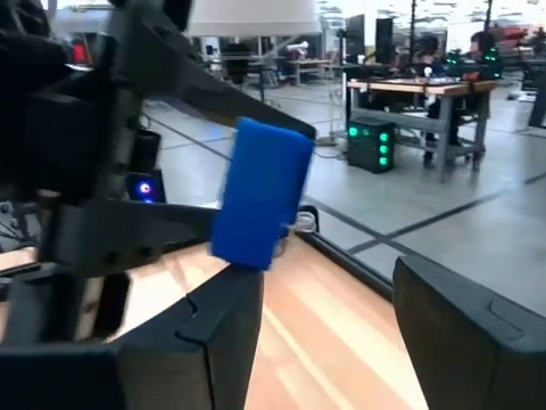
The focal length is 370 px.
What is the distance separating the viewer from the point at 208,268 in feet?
2.079

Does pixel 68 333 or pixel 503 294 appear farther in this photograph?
pixel 503 294

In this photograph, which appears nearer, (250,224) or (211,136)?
(250,224)

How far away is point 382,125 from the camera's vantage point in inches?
138.49

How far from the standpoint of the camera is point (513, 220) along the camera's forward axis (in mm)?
2504

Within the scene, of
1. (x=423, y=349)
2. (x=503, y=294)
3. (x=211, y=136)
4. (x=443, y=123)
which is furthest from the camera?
(x=211, y=136)

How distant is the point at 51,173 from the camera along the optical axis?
0.482 ft

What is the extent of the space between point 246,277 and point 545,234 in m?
2.833

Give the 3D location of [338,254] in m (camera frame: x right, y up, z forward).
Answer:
(0.110, -0.082, 0.612)

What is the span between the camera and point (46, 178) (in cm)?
14.7

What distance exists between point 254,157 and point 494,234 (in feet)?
8.835

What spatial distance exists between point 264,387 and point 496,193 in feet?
10.509

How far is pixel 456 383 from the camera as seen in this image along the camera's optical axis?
7.0 cm

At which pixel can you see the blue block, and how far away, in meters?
(262, 195), 0.096 meters

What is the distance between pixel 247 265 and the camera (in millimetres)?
95

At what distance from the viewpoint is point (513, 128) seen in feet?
15.526

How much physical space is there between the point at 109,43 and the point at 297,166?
103 mm

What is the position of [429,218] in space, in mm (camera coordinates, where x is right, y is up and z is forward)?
(1154, -96, 2656)
